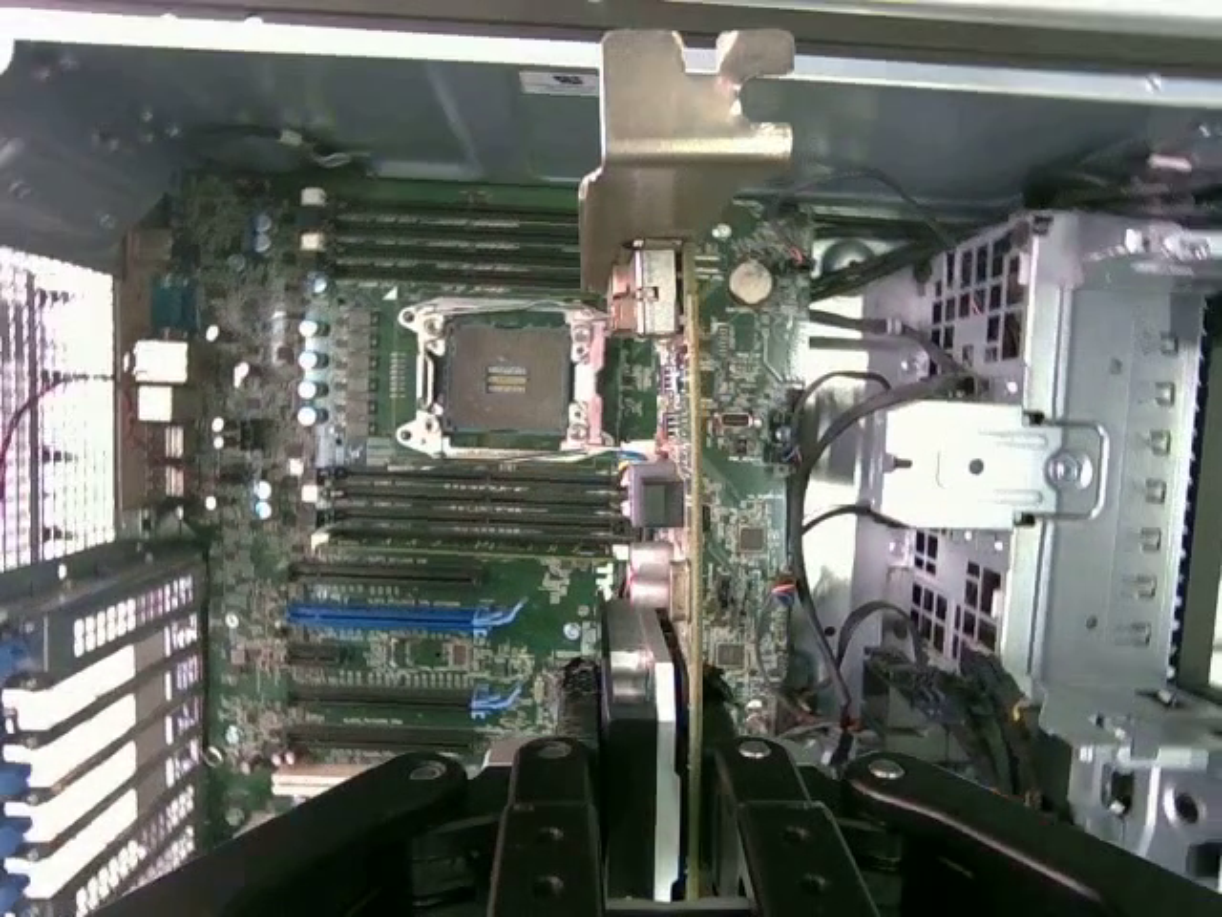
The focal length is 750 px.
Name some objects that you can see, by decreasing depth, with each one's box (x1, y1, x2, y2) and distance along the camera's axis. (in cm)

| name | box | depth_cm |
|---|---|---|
| black RAM slot | [284, 724, 477, 753] | 36.4 |
| black RAM slot | [288, 684, 472, 711] | 36.4 |
| black RAM slot | [325, 481, 622, 510] | 36.0 |
| black RAM slot | [290, 558, 485, 586] | 35.9 |
| black RAM slot | [327, 529, 615, 560] | 35.9 |
| blue PCIe slot | [286, 598, 527, 636] | 35.9 |
| black RAM slot | [328, 520, 622, 546] | 35.8 |
| black RAM slot | [319, 462, 613, 491] | 35.8 |
| black RAM slot | [328, 499, 622, 529] | 35.7 |
| green computer motherboard | [172, 174, 810, 839] | 35.6 |
| black cable | [787, 374, 962, 718] | 35.5 |
| black cable | [836, 600, 930, 669] | 35.4 |
| black RAM slot | [330, 254, 580, 288] | 35.0 |
| black RAM slot | [332, 203, 579, 241] | 35.0 |
| black cable | [808, 309, 962, 373] | 34.9 |
| black RAM slot | [328, 233, 579, 267] | 34.7 |

